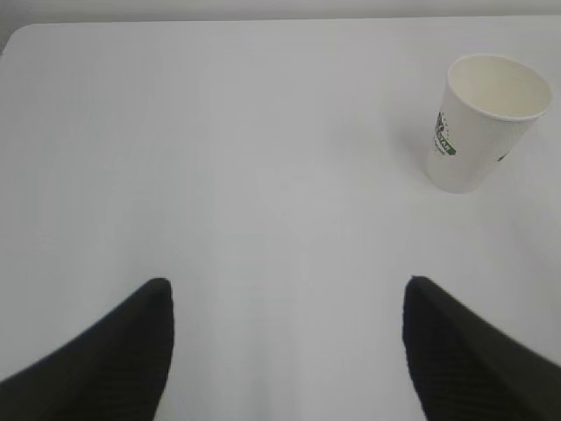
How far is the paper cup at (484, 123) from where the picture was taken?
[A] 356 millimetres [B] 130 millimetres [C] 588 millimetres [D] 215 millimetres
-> A
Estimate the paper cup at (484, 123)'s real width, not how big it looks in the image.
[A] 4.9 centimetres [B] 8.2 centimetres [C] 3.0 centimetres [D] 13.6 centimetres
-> B
